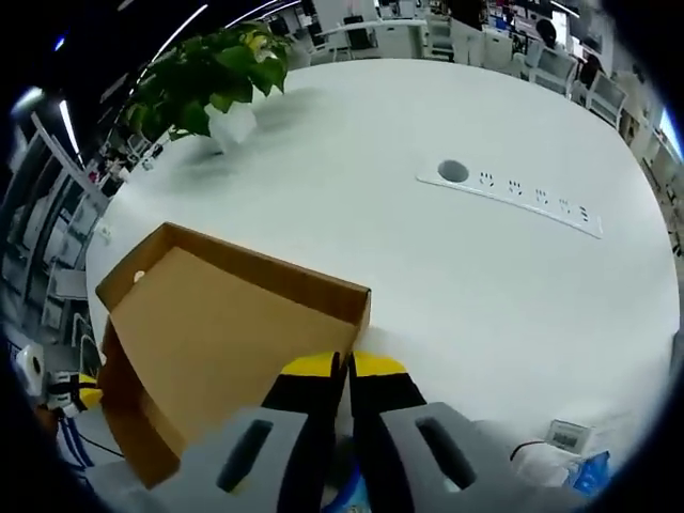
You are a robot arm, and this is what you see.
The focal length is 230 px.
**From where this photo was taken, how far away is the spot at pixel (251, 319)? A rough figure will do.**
17 cm

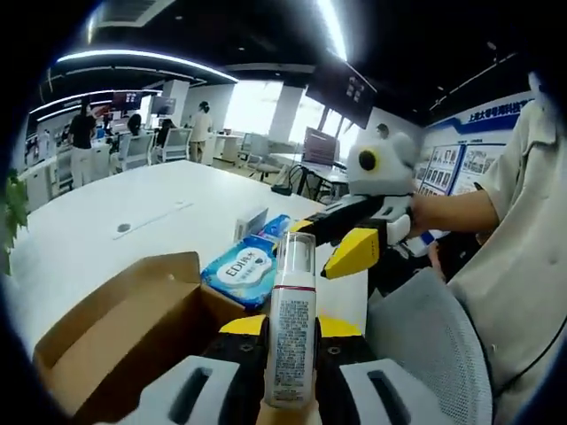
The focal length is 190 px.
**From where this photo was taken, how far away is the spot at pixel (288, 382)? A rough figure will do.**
8 cm

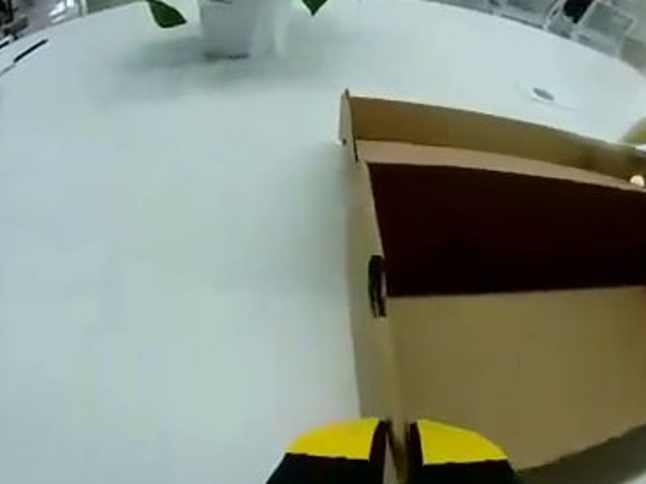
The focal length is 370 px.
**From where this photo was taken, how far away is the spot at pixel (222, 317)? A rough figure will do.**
23 cm

